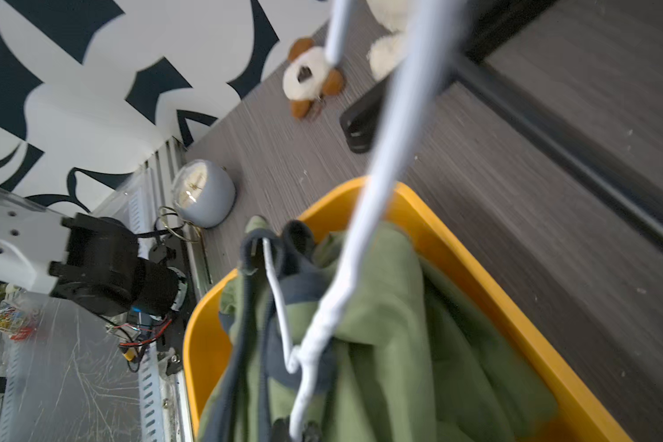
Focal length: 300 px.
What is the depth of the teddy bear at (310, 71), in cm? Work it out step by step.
Real span ≈ 6.4 cm
Edge pixels: (283, 89), (326, 61)
Span in the image = √((326 - 283)² + (89 - 61)²) = 51 px
Depth = focal length × real span / span in the image = 300 × 6.4 / 51 = 37.6 cm
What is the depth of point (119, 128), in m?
0.536
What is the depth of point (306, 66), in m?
0.388
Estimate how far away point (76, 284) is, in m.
0.284
